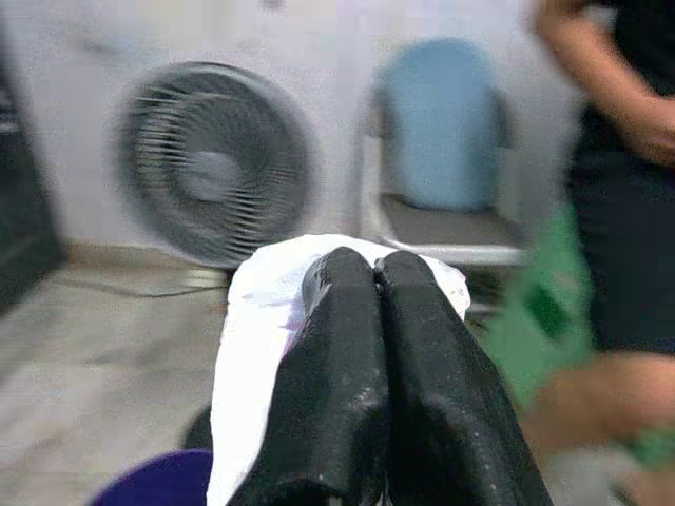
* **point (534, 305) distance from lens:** 92.7cm
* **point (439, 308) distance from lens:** 6.9cm
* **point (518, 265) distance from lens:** 96.1cm
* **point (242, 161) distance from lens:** 53.3cm
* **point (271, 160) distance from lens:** 53.4cm
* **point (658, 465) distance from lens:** 84.5cm
